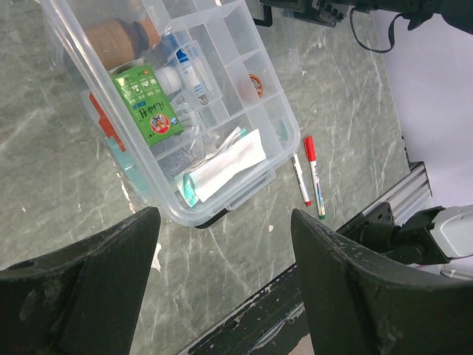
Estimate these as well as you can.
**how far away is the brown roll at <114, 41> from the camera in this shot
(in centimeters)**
28.6 cm

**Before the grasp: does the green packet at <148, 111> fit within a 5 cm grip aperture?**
yep

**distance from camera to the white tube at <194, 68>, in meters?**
0.241 m

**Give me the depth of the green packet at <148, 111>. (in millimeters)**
215 mm

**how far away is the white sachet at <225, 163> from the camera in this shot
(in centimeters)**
25.5 cm

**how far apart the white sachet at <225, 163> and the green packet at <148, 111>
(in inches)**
3.1 in

